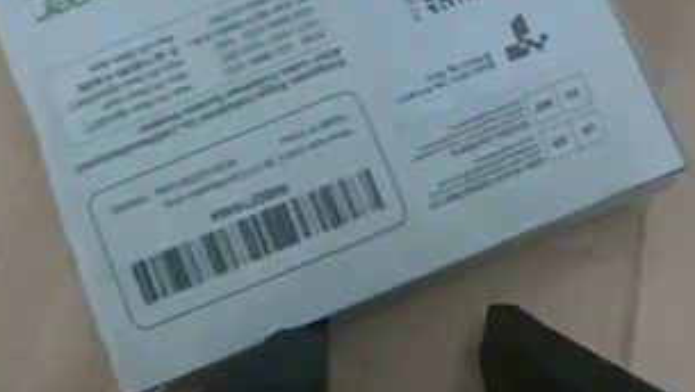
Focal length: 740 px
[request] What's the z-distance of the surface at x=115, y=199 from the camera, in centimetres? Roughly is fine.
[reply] 10 cm.
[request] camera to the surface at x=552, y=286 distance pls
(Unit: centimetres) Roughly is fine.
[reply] 11 cm.
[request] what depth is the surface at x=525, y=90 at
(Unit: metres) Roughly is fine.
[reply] 0.10 m.
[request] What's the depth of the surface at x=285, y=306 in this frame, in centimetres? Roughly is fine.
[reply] 9 cm.
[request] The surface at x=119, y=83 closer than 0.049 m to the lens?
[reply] No.
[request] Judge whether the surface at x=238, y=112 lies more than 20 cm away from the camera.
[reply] No.
